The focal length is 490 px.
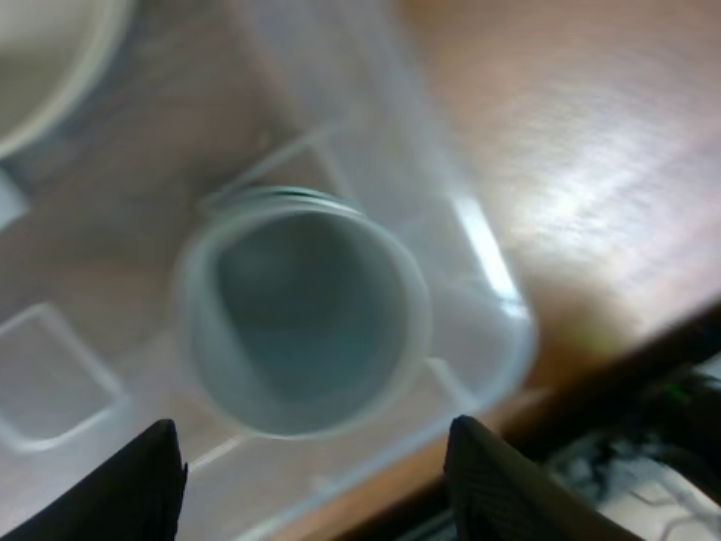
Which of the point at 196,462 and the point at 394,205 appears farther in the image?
the point at 196,462

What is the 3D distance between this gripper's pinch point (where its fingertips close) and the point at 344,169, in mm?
197

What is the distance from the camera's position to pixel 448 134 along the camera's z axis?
0.912ft

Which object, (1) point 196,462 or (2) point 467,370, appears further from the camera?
(2) point 467,370

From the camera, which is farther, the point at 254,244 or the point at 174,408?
the point at 174,408

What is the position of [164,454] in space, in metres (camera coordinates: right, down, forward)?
(-0.034, 0.032, 0.082)

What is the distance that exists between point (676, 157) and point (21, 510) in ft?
1.530

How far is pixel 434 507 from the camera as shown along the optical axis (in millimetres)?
365

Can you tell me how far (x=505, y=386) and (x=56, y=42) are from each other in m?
0.331

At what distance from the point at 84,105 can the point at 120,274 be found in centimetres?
8.8

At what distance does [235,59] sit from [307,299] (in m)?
0.132

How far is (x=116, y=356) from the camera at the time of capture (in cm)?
27.1

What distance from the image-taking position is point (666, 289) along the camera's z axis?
0.350 m

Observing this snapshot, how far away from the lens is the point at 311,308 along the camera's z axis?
0.910ft

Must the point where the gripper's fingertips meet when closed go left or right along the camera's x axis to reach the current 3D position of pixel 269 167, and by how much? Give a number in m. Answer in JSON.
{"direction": "left", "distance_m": 0.040}

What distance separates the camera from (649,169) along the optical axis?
317mm

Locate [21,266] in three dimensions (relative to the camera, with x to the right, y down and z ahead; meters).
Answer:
(-0.180, -0.002, 0.243)

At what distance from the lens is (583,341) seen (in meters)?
0.348

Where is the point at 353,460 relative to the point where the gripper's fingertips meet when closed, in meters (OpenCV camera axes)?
(0.004, 0.096, 0.240)

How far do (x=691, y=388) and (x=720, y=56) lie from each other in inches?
8.20

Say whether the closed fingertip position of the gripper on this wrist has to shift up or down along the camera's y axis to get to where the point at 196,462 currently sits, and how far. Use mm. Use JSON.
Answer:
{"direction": "down", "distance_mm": 89}

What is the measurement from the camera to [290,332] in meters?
0.277

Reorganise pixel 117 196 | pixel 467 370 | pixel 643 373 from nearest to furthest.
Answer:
1. pixel 117 196
2. pixel 467 370
3. pixel 643 373

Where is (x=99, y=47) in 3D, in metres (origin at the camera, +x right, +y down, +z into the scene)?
(-0.095, -0.081, 0.169)

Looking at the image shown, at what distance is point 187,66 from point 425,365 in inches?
8.89

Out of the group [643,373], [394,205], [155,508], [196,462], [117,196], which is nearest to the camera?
[155,508]

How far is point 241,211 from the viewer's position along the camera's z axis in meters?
0.261
